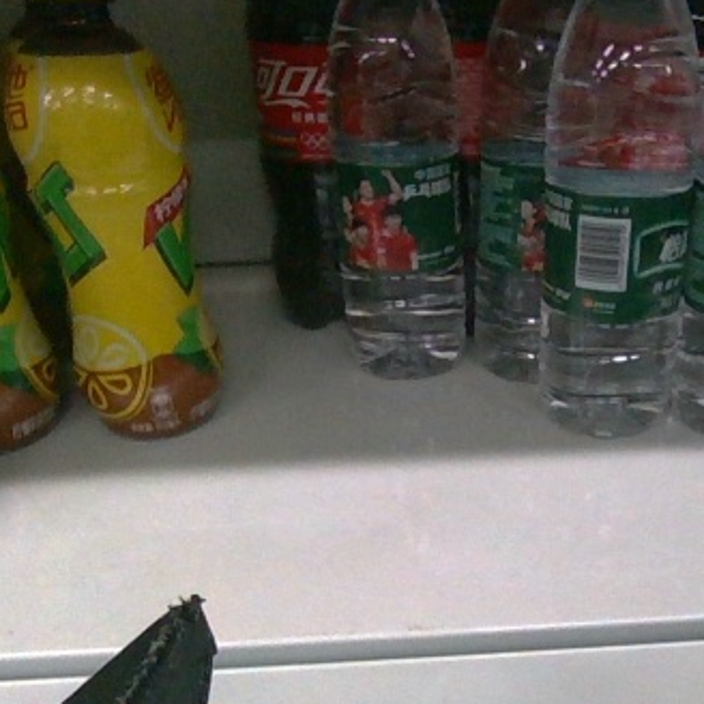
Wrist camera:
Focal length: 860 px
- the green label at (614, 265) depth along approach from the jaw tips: 27.0 centimetres.
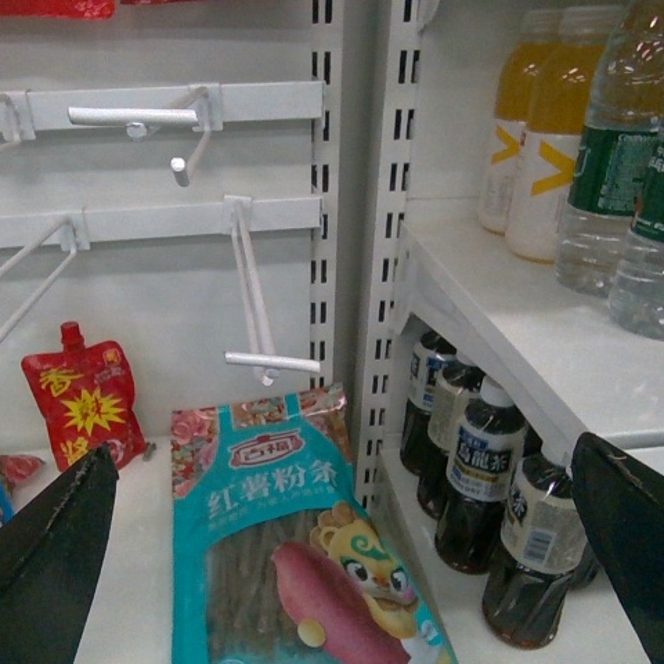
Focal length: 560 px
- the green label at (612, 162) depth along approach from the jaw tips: 29.7 centimetres.
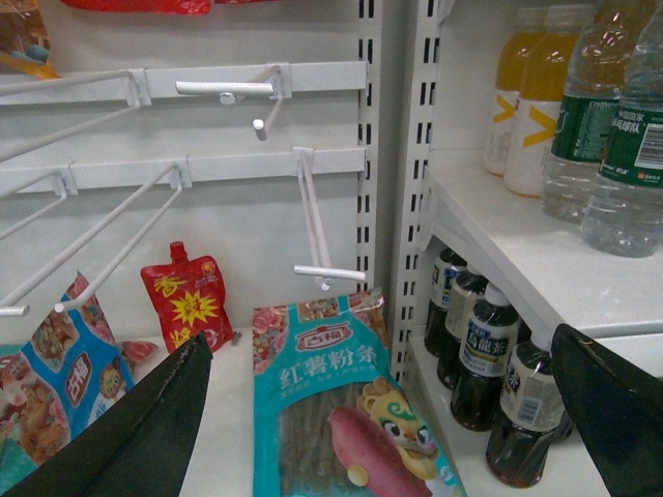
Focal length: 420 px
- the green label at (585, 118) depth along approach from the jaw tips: 29.5 centimetres.
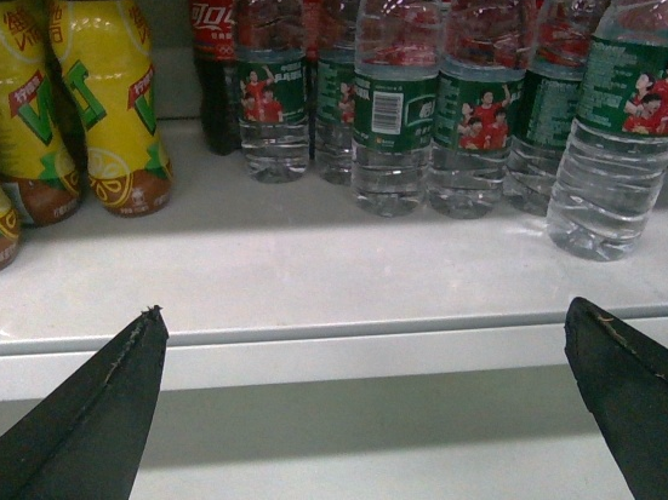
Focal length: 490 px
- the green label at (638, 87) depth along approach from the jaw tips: 20.7 centimetres.
